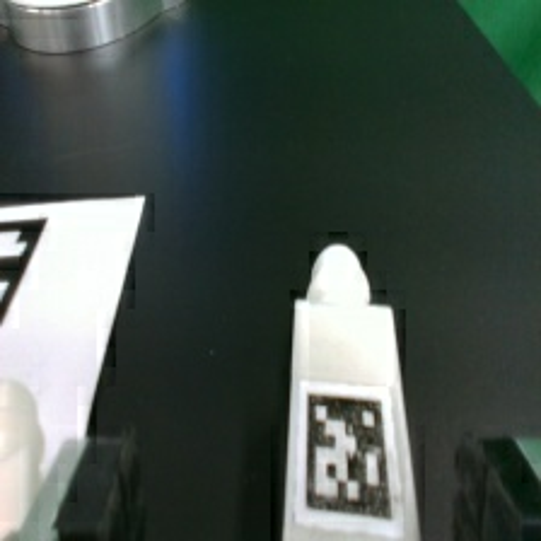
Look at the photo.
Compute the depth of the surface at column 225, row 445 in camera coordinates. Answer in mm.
134 millimeters.
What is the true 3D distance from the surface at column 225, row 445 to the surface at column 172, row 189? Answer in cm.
11.0 centimeters.
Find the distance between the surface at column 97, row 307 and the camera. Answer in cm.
17.0 centimeters.
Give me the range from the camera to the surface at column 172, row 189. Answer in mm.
217 millimeters.
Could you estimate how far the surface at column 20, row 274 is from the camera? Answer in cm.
18.3 centimeters.
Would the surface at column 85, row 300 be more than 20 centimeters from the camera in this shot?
No.
